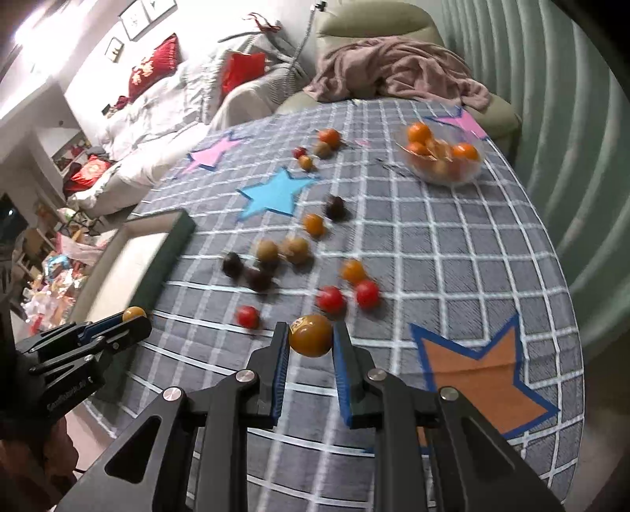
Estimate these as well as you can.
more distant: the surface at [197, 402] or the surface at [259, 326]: surface at [259, 326]
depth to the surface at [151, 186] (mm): 1302
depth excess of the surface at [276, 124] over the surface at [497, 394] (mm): 401
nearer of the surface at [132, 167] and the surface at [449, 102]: surface at [449, 102]
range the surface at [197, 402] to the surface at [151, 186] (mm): 1711
